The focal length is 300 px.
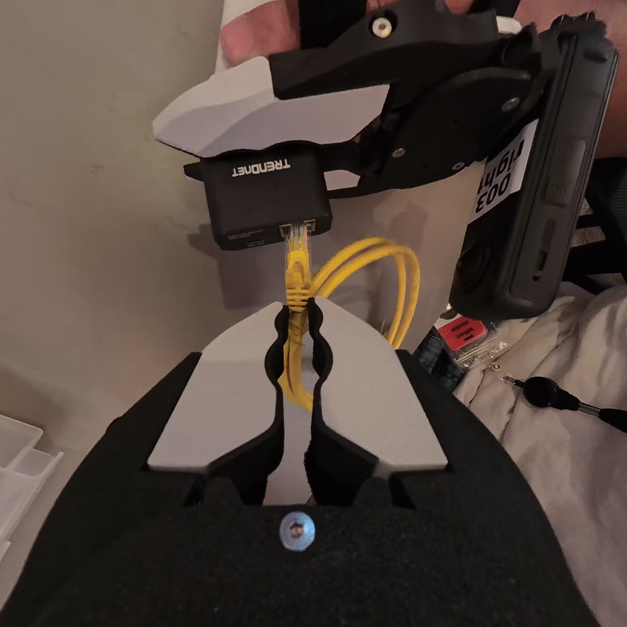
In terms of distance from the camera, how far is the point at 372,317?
263mm

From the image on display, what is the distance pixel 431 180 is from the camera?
6.75 inches

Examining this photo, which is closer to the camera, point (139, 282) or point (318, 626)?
point (318, 626)

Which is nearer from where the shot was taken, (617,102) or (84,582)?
(84,582)

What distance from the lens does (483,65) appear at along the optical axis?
108 mm

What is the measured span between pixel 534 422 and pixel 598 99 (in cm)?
30.3

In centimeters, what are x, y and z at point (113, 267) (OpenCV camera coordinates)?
(-13.0, -3.0, 19.0)

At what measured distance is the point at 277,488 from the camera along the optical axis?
25.0cm

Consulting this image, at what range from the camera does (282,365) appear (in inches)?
4.16

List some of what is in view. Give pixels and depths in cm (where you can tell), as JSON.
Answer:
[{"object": "yellow ethernet cord", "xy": [403, 277]}, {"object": "clear plug", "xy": [296, 239]}, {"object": "black switch", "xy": [268, 199], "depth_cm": 12.6}]

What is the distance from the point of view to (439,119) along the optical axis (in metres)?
0.123

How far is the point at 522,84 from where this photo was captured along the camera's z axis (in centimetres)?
11.2

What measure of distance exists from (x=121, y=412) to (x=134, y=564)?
0.635ft

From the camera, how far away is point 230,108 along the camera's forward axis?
0.107m

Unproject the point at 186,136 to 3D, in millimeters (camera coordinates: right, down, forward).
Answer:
(-50, -69, 118)

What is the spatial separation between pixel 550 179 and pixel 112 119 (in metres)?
0.231

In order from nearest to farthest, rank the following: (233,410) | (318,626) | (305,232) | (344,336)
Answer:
1. (318,626)
2. (233,410)
3. (344,336)
4. (305,232)

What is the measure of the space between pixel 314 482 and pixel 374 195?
252 millimetres
